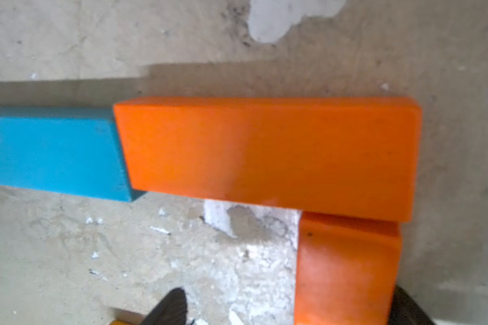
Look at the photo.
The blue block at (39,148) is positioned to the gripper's left.
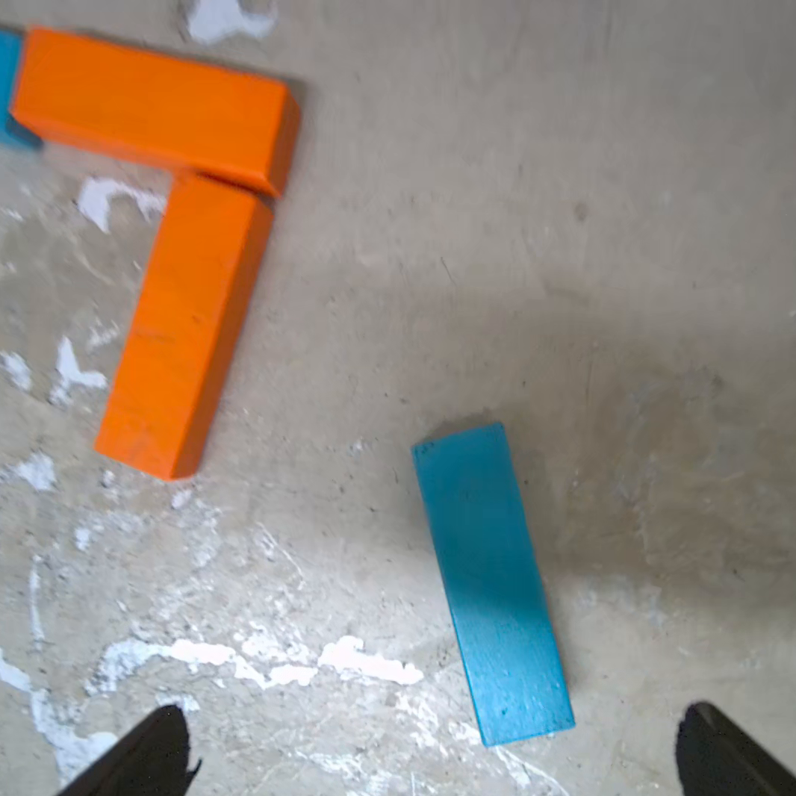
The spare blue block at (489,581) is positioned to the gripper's right.
